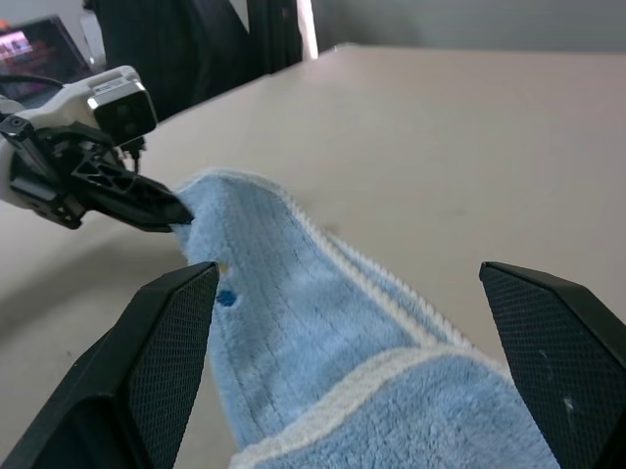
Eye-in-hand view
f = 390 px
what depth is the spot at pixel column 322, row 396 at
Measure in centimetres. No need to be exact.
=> 19 cm
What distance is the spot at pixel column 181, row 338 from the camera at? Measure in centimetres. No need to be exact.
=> 8 cm
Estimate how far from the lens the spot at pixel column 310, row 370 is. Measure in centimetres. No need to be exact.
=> 20 cm
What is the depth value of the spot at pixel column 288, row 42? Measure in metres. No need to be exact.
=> 0.86 m
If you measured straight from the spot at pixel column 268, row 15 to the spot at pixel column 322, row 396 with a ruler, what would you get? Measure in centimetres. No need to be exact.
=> 84 cm
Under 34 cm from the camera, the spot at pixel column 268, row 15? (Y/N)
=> N
